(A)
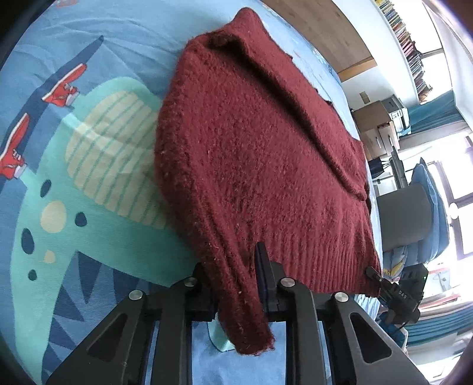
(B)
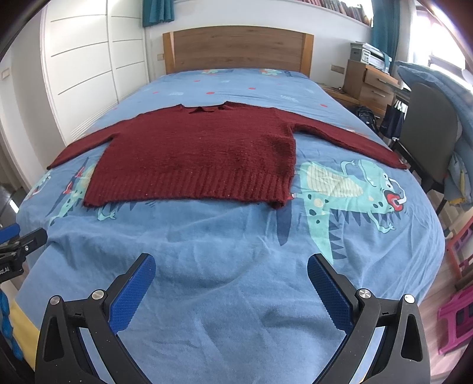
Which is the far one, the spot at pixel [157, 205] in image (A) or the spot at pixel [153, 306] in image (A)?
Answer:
the spot at pixel [157, 205] in image (A)
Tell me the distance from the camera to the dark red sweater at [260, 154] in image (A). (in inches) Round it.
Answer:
6 in
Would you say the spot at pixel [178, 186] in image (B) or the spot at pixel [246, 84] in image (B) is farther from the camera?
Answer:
the spot at pixel [246, 84] in image (B)
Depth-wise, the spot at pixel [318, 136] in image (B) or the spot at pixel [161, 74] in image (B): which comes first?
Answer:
the spot at pixel [318, 136] in image (B)
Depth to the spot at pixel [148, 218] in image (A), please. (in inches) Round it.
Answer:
4 in
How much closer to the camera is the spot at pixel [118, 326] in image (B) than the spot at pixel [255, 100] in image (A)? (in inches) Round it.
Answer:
5 in
